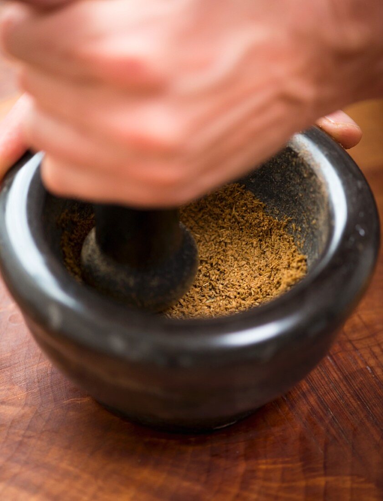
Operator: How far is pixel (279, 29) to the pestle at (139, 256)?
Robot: Around 3.9 inches
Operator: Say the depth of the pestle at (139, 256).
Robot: Around 12.2 inches
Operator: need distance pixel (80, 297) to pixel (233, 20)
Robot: Around 3.9 inches
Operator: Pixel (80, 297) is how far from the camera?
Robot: Around 10.9 inches
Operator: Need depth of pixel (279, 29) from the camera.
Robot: Around 9.9 inches
